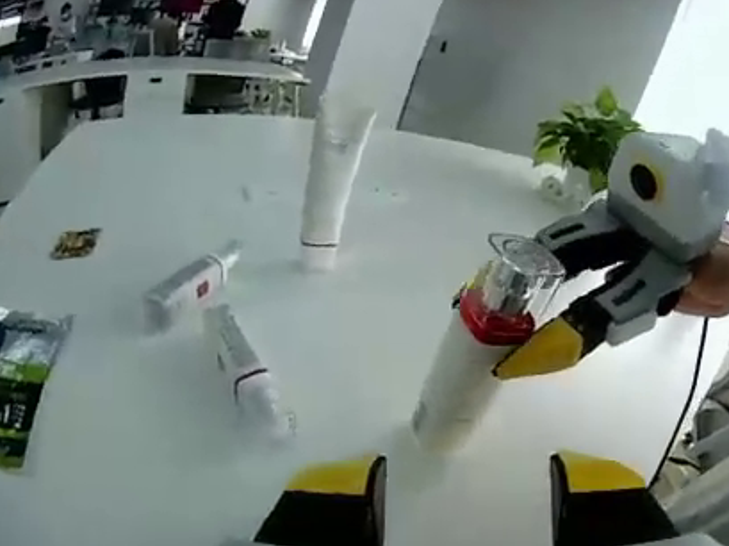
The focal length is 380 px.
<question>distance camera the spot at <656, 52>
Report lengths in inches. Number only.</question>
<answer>60.5</answer>
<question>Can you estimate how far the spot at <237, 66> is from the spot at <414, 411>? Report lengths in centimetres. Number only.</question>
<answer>275.7</answer>
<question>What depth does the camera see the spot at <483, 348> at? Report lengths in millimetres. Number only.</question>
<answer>190</answer>
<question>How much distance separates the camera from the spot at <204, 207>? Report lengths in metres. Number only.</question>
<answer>0.493</answer>
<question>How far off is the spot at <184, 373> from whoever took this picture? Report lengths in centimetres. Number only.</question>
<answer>26.7</answer>
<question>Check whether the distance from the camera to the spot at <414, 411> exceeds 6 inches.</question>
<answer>yep</answer>
